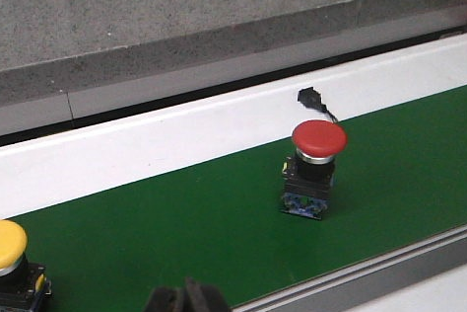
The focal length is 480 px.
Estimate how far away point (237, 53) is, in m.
0.585
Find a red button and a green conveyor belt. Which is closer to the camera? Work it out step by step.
Red button: pixel (321, 139), depth ≈ 34.7 cm
Green conveyor belt: pixel (415, 172), depth ≈ 42.1 cm
Compare the depths: 34.7 < 42.1
Answer: red button
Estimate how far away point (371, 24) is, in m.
0.627
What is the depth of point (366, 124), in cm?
46.6
